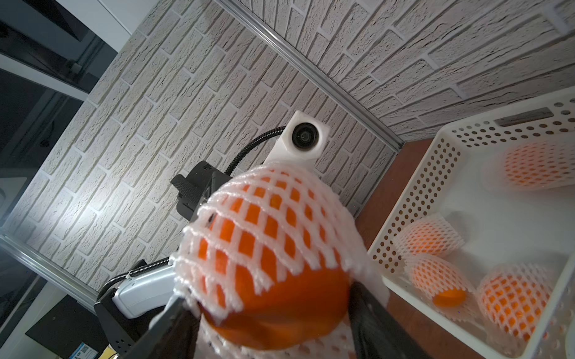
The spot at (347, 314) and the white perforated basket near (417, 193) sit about 44.2 centimetres from each other.
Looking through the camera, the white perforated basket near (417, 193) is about 45.4 centimetres away.
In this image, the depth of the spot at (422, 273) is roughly 32.8 centimetres.
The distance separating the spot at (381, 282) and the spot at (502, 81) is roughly 53.2 centimetres.
